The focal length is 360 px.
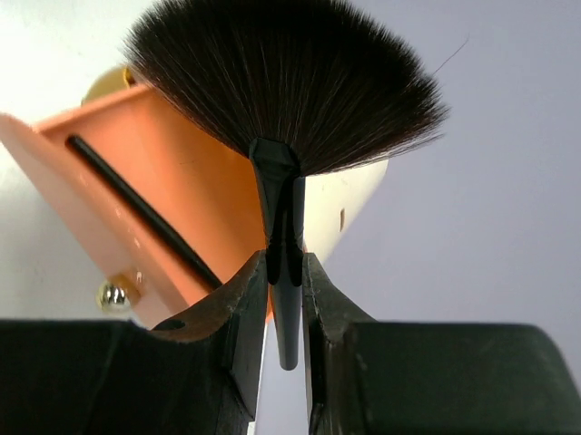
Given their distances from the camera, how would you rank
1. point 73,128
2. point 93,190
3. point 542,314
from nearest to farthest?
point 93,190, point 73,128, point 542,314

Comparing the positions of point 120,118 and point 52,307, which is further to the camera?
point 52,307

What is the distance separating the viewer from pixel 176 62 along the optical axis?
91 mm

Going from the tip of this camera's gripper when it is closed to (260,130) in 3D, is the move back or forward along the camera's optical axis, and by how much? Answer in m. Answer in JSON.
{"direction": "back", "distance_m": 0.049}

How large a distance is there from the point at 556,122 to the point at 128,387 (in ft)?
1.403

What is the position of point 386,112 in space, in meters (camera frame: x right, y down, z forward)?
(0.022, -0.026, 0.090)

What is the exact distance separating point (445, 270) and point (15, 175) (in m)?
0.438

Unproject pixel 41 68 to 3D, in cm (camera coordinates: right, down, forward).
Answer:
(-24.9, -14.2, 34.1)

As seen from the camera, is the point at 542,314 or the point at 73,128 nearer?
the point at 73,128

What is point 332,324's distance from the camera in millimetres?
75

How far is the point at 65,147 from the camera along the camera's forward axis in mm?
193

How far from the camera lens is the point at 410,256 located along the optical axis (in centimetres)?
42.1

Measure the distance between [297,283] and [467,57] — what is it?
0.412m

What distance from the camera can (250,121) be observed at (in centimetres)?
9.9

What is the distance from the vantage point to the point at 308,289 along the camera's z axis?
0.102 metres

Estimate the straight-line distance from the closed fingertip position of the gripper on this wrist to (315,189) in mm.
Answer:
106

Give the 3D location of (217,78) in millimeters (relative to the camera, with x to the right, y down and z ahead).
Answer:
(-21, -35, 92)

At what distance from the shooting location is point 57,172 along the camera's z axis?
0.538 feet

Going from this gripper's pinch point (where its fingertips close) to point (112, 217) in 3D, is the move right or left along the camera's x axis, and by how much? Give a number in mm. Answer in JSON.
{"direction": "left", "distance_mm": 80}

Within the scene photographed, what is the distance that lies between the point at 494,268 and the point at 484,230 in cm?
4.1

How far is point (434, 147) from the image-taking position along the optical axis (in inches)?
16.93

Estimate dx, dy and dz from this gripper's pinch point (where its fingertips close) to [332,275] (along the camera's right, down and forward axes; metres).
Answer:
(0.053, 0.064, 0.342)

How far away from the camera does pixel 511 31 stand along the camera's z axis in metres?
0.396

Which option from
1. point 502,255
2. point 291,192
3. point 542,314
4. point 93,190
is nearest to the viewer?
point 291,192

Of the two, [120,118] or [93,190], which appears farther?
[120,118]

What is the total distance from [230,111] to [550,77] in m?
0.396
